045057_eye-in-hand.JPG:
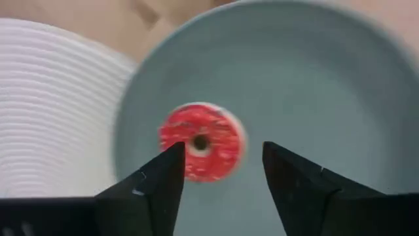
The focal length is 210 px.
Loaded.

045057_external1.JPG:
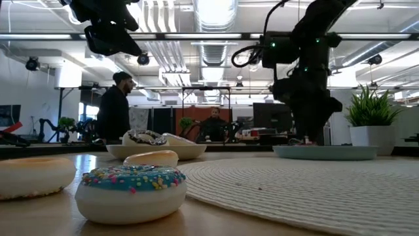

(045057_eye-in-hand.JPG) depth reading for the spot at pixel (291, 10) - 4.5 in
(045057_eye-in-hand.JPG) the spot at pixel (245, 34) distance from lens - 4.8 in
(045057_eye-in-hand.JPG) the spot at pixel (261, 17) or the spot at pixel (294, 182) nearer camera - the spot at pixel (294, 182)
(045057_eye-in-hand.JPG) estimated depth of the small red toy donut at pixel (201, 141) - 5.0 in
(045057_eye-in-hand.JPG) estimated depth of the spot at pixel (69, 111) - 6.0 in
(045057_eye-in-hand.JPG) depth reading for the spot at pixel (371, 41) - 4.4 in
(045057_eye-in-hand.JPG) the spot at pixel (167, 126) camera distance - 5.0 in
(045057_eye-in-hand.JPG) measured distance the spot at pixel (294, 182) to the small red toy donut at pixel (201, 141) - 2.4 in
